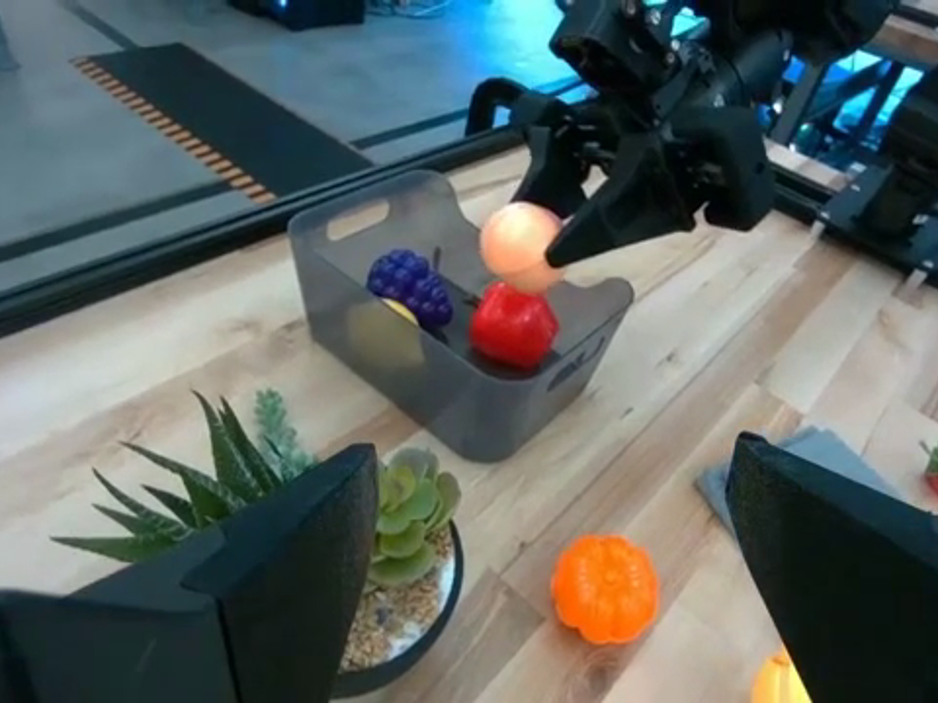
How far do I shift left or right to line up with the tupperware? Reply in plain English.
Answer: I'd say 4.4 cm left.
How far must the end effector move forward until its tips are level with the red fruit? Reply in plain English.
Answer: Estimated 30.0 cm.
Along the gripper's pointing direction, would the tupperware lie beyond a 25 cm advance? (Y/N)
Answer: Y
